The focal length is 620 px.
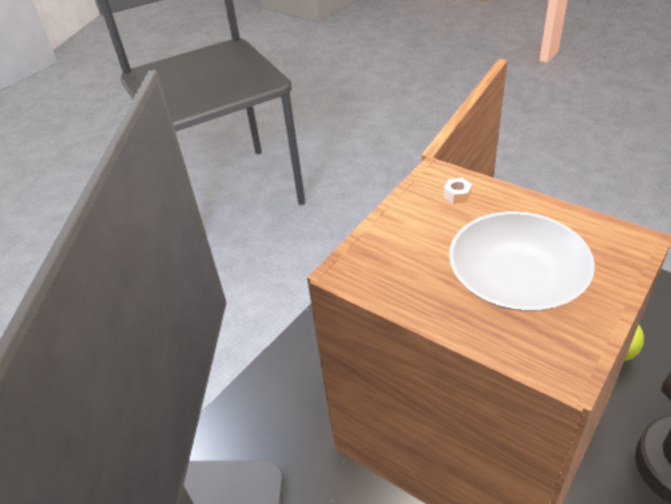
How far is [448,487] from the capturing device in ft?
2.267

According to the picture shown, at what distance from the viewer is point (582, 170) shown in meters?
2.213

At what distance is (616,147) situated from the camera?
7.534 ft

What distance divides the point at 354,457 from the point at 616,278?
0.407 m

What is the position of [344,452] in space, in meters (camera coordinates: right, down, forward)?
(0.011, 0.263, 0.810)

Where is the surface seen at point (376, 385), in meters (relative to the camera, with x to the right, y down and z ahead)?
(0.043, 0.140, 0.648)

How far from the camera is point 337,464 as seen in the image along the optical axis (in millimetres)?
804

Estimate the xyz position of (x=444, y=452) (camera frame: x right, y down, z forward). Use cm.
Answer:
(11.5, 21.1, 64.8)

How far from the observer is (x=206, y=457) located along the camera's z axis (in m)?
0.827

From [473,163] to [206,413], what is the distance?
526mm

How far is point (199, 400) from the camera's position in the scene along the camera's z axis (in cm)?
71.9

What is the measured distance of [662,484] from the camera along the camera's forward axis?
0.718 metres

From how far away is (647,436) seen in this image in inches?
29.83

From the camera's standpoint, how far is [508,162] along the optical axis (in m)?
2.282

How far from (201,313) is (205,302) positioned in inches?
0.79

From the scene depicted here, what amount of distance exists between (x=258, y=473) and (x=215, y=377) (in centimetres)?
91.7
